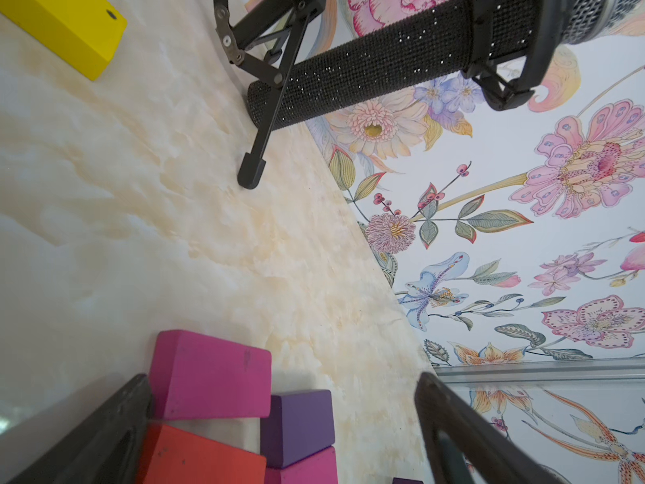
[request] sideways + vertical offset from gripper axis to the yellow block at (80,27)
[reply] 0.078 m to the left, 0.108 m up
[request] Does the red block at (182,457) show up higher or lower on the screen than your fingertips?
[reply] Lower
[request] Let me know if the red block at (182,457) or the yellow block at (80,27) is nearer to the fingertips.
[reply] The red block
